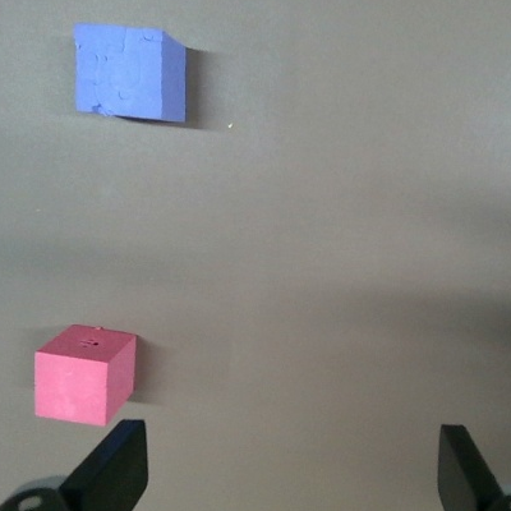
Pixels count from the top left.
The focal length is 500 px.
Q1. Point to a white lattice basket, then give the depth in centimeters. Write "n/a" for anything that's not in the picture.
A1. n/a

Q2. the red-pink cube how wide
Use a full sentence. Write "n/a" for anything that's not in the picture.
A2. The real width of the red-pink cube is roughly 8.5 cm.

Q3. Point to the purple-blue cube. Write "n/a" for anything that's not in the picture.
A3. (129, 70)

